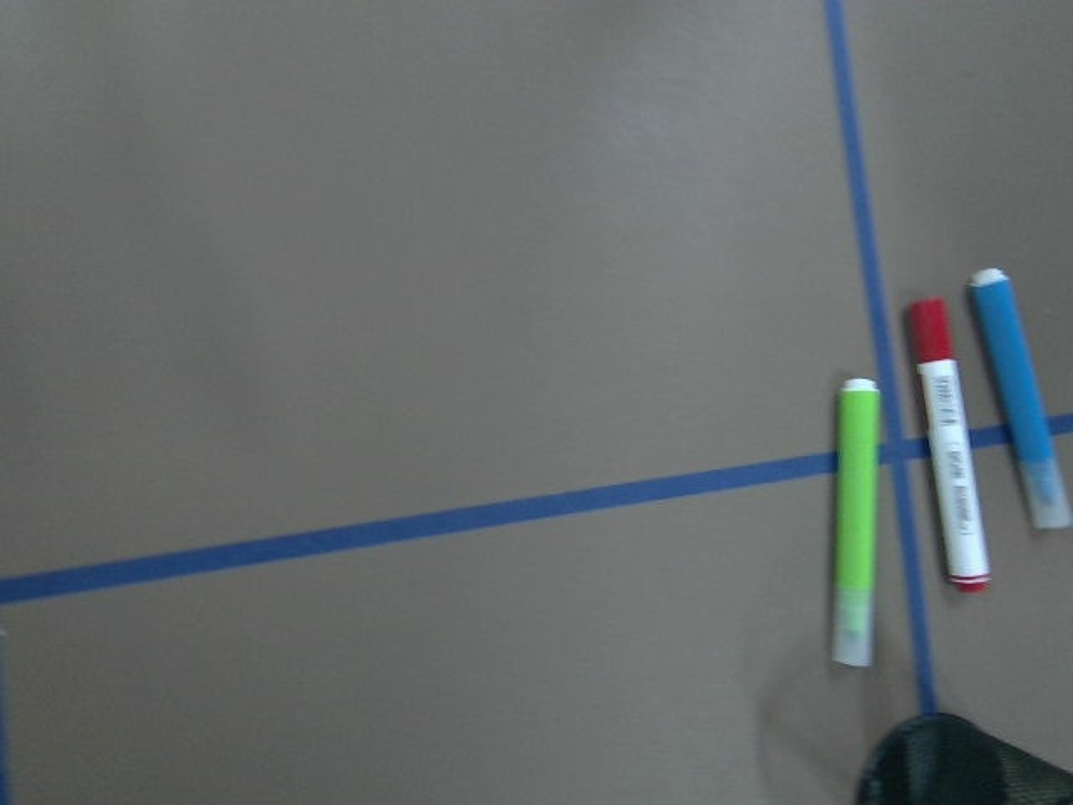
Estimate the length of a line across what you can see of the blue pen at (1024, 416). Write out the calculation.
Real span ~ 13.5 cm
Endpoints: (986, 269), (1054, 526)
Span in the image = sqrt((1054 - 986)**2 + (526 - 269)**2) = 266 px
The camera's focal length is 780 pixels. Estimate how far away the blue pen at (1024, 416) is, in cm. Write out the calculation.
Distance from the camera = focal length * real span / span in the image = 780 * 13.5 / 266 = 39.6 cm
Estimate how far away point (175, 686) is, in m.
0.303
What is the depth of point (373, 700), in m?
0.318
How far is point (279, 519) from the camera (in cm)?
31.4
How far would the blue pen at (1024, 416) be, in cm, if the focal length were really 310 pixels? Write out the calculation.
Distance from the camera = focal length * real span / span in the image = 310 * 13.5 / 266 = 15.7 cm
